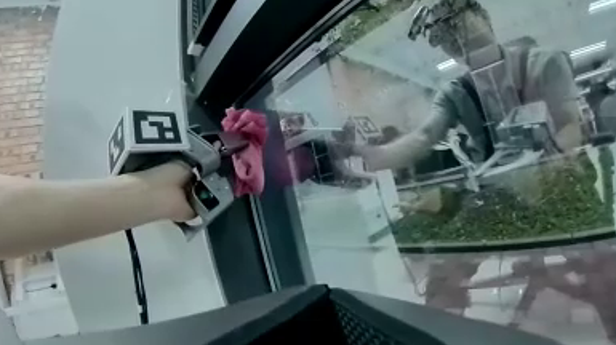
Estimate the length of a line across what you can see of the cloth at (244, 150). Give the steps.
True size ≈ 12.7 cm
Opposite edges: (244, 111), (244, 194)
Apparent size = 194 - 111 = 83 px
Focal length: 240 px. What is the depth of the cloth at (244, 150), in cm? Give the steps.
Depth = focal length * true size / apparent size = 240 * 12.7 / 83 = 36.7 cm
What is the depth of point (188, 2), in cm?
42.5
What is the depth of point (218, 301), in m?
0.406
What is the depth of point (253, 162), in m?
0.348
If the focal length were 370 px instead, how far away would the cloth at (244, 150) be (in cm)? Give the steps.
Depth = focal length * true size / apparent size = 370 * 12.7 / 83 = 56.6 cm
